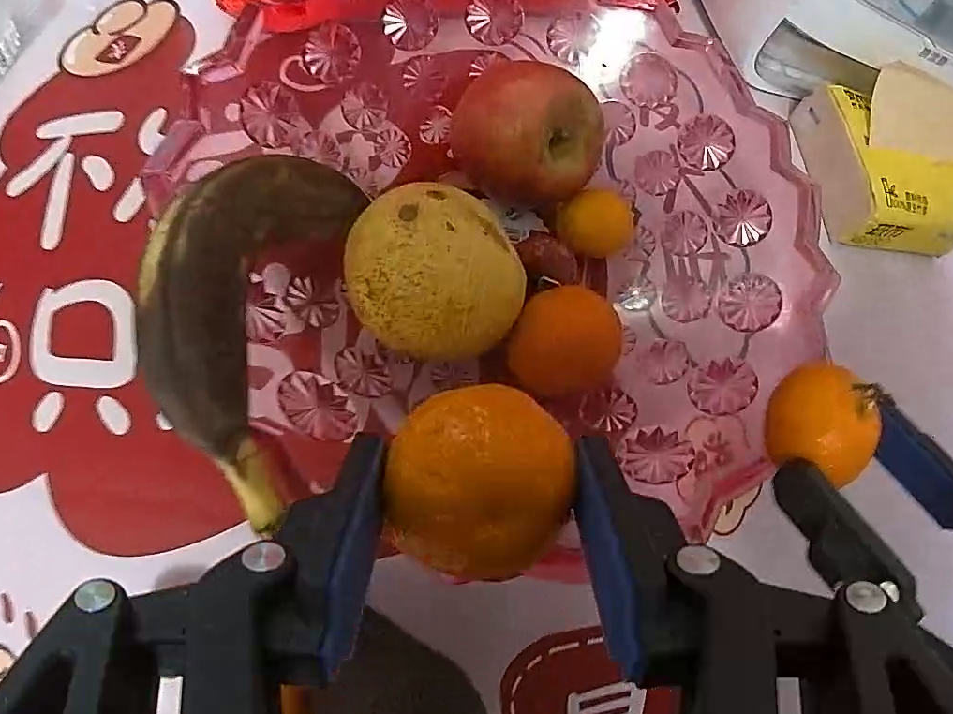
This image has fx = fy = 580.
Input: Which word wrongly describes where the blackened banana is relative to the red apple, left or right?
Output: right
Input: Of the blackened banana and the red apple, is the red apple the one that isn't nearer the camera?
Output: yes
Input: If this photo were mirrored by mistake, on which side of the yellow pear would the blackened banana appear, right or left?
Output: right
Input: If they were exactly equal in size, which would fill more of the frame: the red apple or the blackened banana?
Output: the blackened banana
